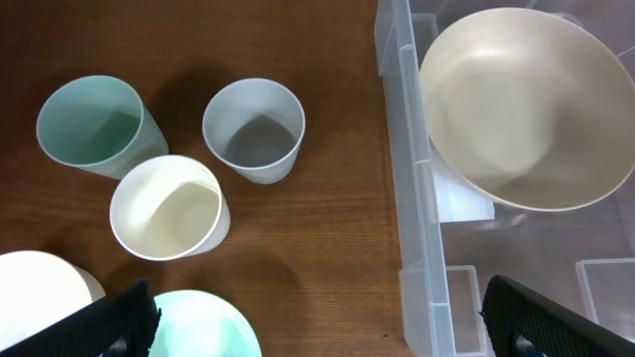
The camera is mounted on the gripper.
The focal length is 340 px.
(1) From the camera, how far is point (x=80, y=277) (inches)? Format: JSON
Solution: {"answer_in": 10.6}
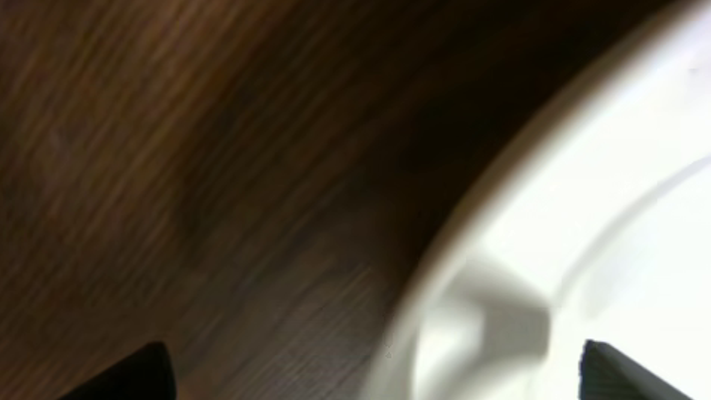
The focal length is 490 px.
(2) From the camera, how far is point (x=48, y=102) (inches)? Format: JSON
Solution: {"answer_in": 3.7}
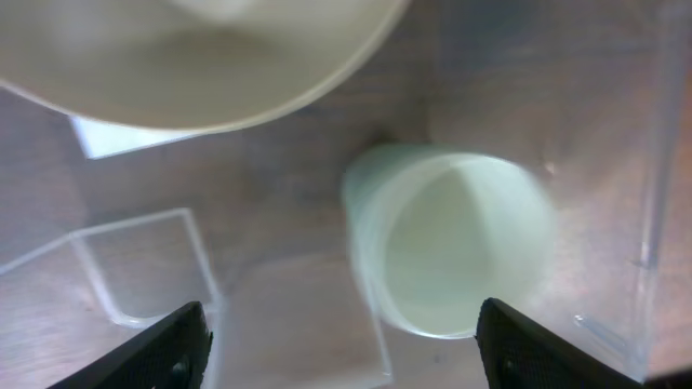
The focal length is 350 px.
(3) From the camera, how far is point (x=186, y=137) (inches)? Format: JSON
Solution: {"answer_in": 8.3}
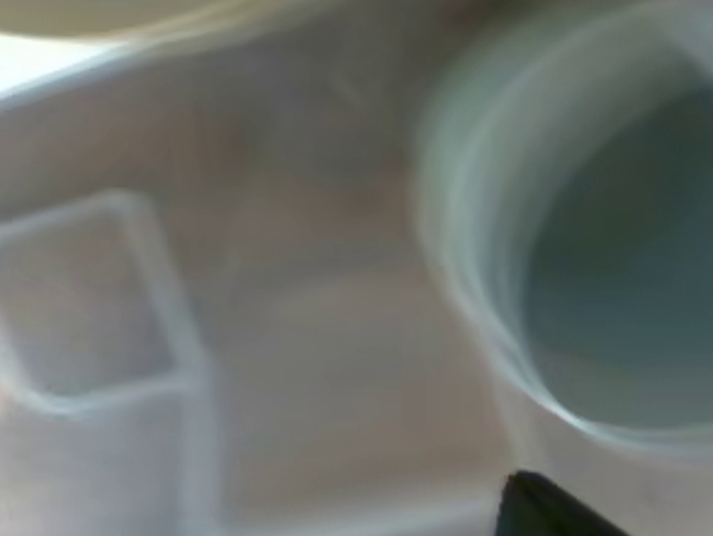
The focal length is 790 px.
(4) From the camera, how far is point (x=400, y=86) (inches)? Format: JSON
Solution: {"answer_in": 10.0}
